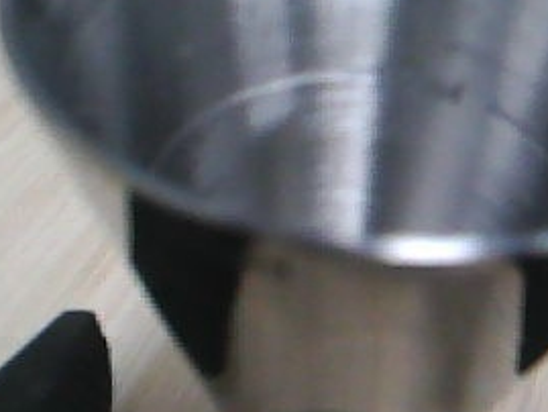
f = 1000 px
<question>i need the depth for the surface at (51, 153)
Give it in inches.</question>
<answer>about 8.5 in</answer>
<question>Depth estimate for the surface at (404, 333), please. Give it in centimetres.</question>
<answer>about 5.7 cm</answer>
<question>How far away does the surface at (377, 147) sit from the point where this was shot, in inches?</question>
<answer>about 3.8 in</answer>
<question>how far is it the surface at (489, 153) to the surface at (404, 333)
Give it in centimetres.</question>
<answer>about 3.8 cm</answer>
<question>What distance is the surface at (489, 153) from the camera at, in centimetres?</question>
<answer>about 9.1 cm</answer>
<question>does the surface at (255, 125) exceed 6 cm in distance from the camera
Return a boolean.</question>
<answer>true</answer>
